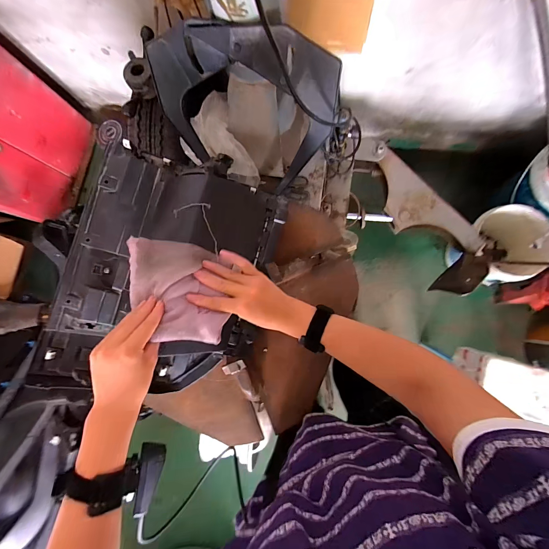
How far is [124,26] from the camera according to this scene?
3.208 ft

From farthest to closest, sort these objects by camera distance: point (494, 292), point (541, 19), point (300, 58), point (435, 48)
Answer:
point (494, 292) → point (435, 48) → point (541, 19) → point (300, 58)

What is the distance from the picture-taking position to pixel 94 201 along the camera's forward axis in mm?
532

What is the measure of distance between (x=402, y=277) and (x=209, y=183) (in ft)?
3.311

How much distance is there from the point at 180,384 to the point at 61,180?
132.8 centimetres

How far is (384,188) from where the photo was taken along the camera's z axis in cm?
99.4

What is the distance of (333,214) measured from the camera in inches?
37.82

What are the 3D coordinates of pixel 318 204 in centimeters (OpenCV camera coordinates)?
(13.0, -20.5, 84.0)

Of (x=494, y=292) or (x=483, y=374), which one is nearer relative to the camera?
(x=483, y=374)

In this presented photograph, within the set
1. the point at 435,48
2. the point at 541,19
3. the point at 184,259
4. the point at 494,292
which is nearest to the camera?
the point at 184,259

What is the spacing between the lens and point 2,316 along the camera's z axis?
1.175 m

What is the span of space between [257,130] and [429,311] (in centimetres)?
94.6

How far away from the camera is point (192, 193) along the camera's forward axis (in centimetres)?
41.4

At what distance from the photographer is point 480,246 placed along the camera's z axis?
2.980 feet

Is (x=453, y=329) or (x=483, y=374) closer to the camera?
(x=483, y=374)

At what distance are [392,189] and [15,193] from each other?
153.1 centimetres

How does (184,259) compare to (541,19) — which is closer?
(184,259)

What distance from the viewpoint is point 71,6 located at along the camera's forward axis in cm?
93.0

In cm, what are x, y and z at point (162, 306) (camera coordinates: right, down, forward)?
(-14.7, 4.3, 37.5)

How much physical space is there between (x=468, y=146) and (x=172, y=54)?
1.137 m

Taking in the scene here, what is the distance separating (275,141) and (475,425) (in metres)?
0.725

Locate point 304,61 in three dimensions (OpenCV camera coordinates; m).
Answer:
(0.058, -0.405, 0.541)

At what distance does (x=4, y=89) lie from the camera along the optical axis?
1063mm
